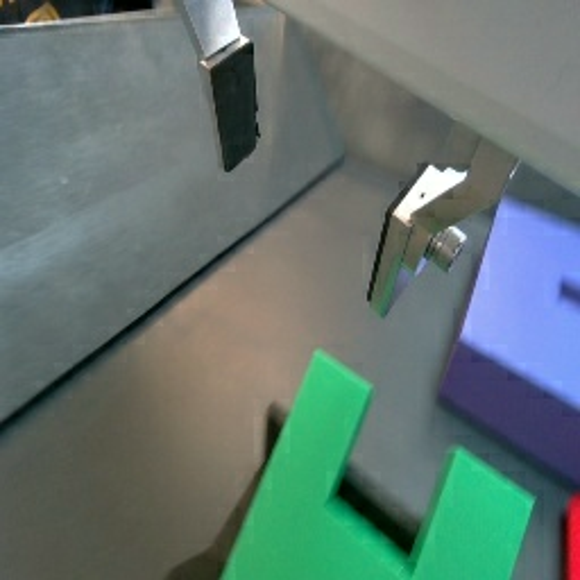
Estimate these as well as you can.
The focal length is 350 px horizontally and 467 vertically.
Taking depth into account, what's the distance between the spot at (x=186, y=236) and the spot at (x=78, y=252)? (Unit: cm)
About 9.9 cm.
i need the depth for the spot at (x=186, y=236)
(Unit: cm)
Somewhere near 35.0 cm.
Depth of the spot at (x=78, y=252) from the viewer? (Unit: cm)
Somewhere near 28.2 cm.
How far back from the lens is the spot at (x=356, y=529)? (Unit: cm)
I'd estimate 15.8 cm.
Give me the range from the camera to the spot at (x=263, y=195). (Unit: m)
0.433 m or so.
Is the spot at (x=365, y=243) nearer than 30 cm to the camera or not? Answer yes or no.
no
